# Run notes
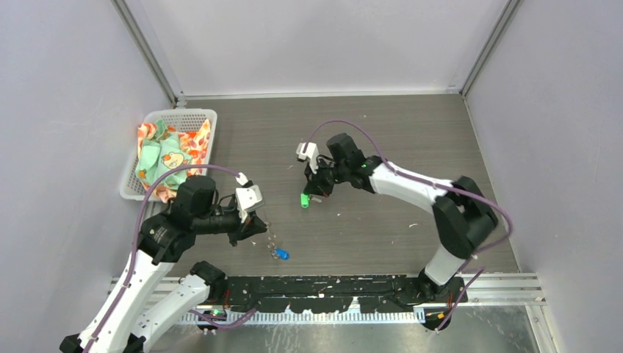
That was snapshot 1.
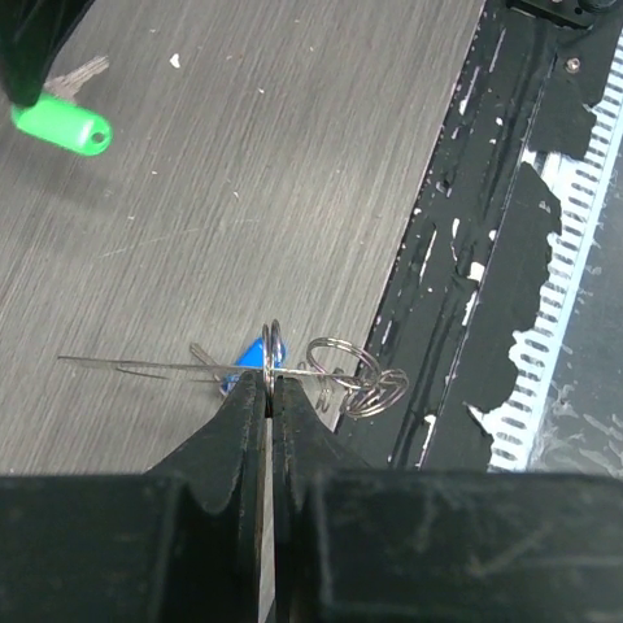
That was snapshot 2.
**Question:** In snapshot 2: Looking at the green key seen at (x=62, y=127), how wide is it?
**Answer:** around 2.2 cm

